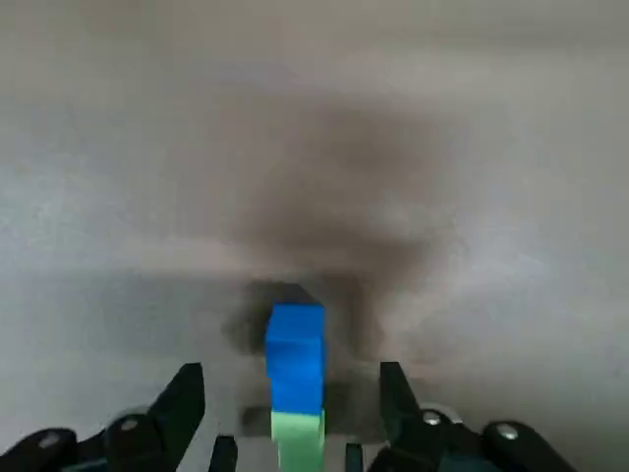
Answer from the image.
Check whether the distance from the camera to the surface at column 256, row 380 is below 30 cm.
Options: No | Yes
Yes

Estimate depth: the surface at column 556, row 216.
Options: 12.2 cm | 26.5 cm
12.2 cm

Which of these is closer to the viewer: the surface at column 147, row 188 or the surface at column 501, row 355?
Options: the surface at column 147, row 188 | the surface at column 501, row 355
the surface at column 147, row 188

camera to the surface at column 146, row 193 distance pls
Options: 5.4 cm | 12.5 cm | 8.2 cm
12.5 cm

